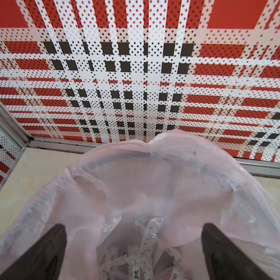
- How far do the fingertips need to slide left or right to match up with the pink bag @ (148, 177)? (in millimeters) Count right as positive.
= +18
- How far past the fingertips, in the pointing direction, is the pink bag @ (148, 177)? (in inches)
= 3.2
